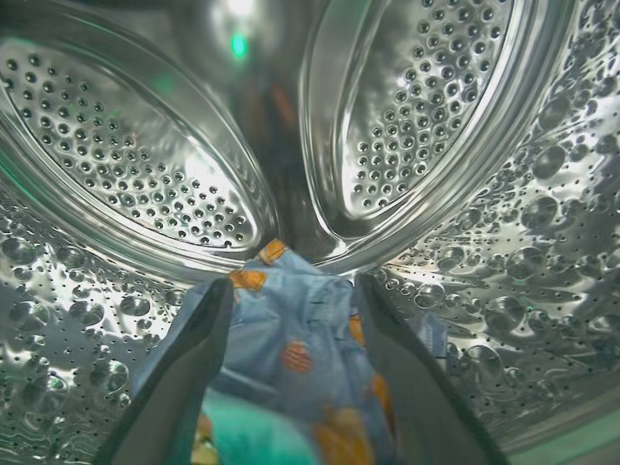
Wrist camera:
Which is closer to the camera if you compare the spot at (562,181) and the spot at (97,119)?

the spot at (562,181)

Which is closer to the camera if you compare the spot at (92,329) and the spot at (186,123)?

the spot at (92,329)

Which is closer to the camera if you compare the steel drum near (130,167) and the spot at (55,281)?

the spot at (55,281)

What's the depth to the spot at (251,20)?

about 252mm

Tell me how far into the scene the spot at (222,115) sits, measured from the camera.

about 287mm

Find the real distance, not the image one, between the spot at (222,115) and the steel drum near (130,167).

about 106mm

